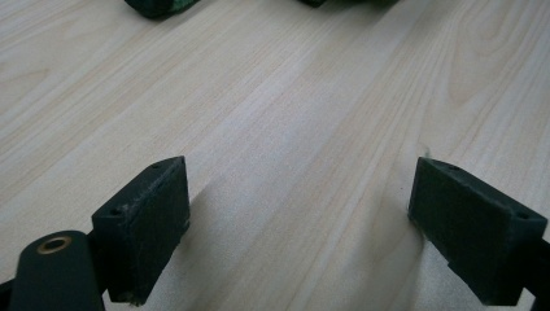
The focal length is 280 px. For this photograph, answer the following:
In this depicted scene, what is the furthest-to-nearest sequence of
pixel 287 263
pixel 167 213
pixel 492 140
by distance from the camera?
pixel 492 140, pixel 287 263, pixel 167 213

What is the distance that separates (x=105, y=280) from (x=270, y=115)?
85mm

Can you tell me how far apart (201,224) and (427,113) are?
0.349 ft

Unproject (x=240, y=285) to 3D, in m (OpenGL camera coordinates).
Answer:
(-0.011, -0.043, -0.092)

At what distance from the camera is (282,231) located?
101 millimetres

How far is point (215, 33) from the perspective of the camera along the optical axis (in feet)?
0.487

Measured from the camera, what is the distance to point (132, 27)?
15.1 cm

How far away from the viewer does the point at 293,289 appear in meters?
0.092

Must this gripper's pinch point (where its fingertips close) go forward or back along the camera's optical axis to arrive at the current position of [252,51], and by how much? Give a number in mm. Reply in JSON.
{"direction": "forward", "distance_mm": 29}

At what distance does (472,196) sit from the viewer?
0.065m

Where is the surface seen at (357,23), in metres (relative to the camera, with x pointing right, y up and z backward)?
(0.045, 0.072, -0.152)

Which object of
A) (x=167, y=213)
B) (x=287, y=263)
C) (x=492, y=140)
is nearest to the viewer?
(x=167, y=213)

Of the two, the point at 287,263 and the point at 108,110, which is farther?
the point at 108,110

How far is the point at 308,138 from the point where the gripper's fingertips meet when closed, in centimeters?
1.6

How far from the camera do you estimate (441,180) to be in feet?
0.247

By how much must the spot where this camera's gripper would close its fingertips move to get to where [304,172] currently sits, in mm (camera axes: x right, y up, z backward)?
(2, 1, 2)

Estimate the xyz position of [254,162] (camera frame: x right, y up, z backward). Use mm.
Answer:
(-8, -3, -113)

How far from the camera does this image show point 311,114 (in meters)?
0.124

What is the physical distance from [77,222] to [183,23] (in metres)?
0.111

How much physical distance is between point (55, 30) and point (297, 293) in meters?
0.178

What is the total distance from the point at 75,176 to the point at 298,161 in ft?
0.290

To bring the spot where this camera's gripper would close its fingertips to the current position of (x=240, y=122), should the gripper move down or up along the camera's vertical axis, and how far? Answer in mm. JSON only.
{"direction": "up", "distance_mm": 22}

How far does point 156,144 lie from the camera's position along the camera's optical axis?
11.7cm

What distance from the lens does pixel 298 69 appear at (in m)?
0.136

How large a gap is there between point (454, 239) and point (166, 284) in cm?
8.7

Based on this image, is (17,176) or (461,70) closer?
(17,176)
